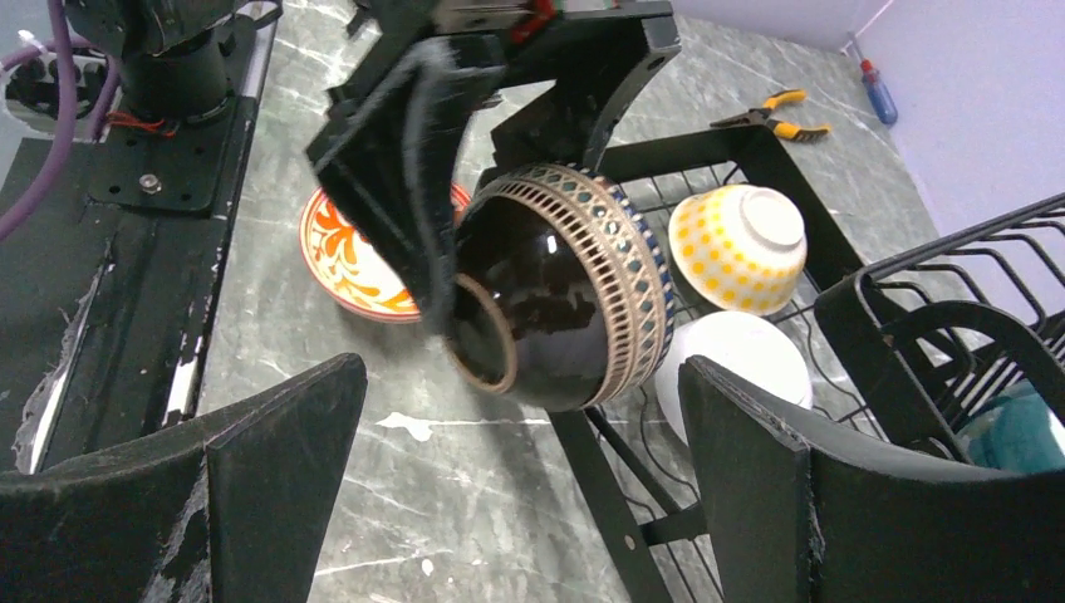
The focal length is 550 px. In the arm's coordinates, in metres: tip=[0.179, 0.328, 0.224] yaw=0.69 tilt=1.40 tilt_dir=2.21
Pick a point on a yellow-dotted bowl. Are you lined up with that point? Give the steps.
Yellow-dotted bowl: at (737, 229)
Where the gripper would land, going straight down: (431, 500)
Offset right in the picture ≈ 0.201 m
Offset up in the picture ≈ 0.193 m
Picture right, in the arm's axes = (cos(yaw), sin(yaw)) = (cos(0.69), sin(0.69)) = (0.771, 0.637)
Picture up, in the arm's axes = (-sin(yaw), cos(yaw)) = (-0.637, 0.771)
Move = offset right × picture right + offset up × picture up = 0.201 × (0.771, 0.637) + 0.193 × (-0.637, 0.771) = (0.032, 0.277) m
New position = tip + move = (0.179, 0.328) + (0.032, 0.277) = (0.211, 0.605) m
Distance to move = √(0.032² + 0.277²) = 0.279 m
Lined up (within 0.02 m)? 0.279 ≥ 0.02, so no
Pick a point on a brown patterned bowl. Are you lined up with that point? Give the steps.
Brown patterned bowl: at (560, 338)
Where the gripper would land, going straight down: (431, 500)
Offset right in the picture ≈ 0.024 m
Offset up in the picture ≈ 0.029 m
Picture right, in the arm's axes = (cos(yaw), sin(yaw)) = (cos(0.69), sin(0.69)) = (0.771, 0.637)
Picture up, in the arm's axes = (-sin(yaw), cos(yaw)) = (-0.637, 0.771)
Move = offset right × picture right + offset up × picture up = 0.024 × (0.771, 0.637) + 0.029 × (-0.637, 0.771) = (0.000, 0.038) m
New position = tip + move = (0.179, 0.328) + (0.000, 0.038) = (0.179, 0.366) m
Distance to move = √(0.000² + 0.038²) = 0.038 m
Lined up (within 0.02 m)? 0.038 ≥ 0.02, so no
